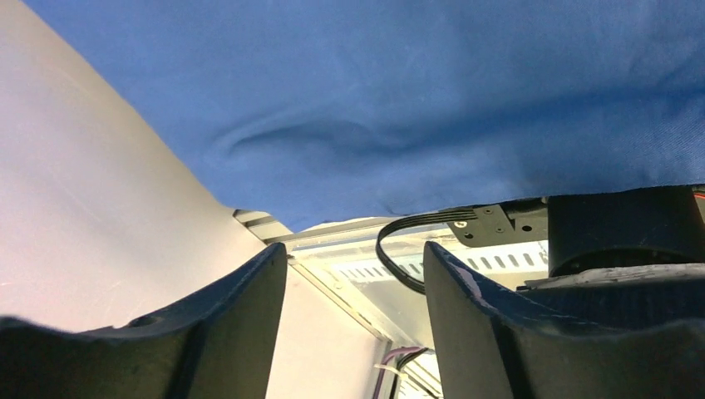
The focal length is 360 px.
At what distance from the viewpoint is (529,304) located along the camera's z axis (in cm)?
8.1

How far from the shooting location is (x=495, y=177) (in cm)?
21.5

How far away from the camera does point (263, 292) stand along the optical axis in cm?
10.5

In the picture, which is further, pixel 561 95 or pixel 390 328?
pixel 390 328

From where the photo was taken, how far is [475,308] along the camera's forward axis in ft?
0.259

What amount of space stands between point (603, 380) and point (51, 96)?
1.196 ft

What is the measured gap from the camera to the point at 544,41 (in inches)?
6.04

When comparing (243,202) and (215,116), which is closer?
(215,116)

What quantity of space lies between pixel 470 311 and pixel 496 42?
0.129 metres

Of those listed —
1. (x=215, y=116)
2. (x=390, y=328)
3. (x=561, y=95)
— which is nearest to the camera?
(x=561, y=95)

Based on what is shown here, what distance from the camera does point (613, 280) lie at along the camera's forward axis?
11.9 centimetres

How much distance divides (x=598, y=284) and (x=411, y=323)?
0.342 m

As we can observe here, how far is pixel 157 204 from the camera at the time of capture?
0.322m

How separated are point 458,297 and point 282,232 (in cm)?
29.9

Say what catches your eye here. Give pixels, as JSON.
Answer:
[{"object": "black cable", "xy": [381, 243]}]

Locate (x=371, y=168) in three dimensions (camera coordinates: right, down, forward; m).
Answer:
(0.008, -0.020, 0.227)

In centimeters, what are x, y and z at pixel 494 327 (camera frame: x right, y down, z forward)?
(2.6, 2.4, 6.8)

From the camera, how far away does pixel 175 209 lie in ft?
1.093
